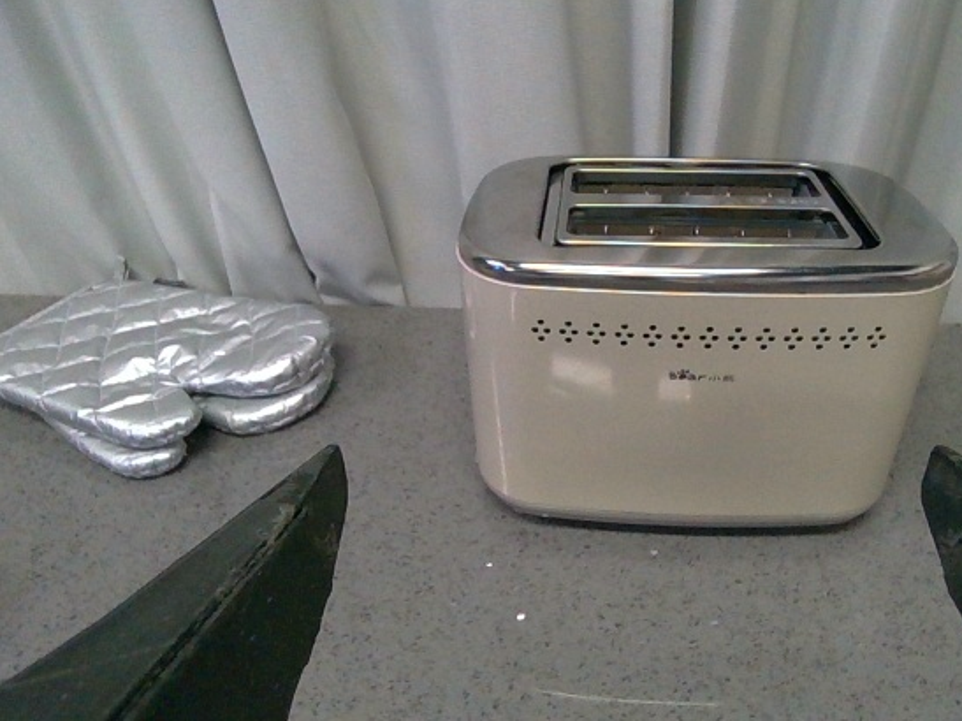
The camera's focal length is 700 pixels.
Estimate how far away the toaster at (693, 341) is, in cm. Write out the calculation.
Real size ≈ 23.2 cm
Endpoints: (467, 338), (929, 345)
Apparent size = √((929 - 467)² + (345 - 338)²) = 462 px
Depth = focal length · real size / apparent size = 700 · 23.2 / 462 = 35.2 cm
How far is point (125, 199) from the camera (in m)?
0.61
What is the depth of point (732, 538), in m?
0.41
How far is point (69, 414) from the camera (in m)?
0.46
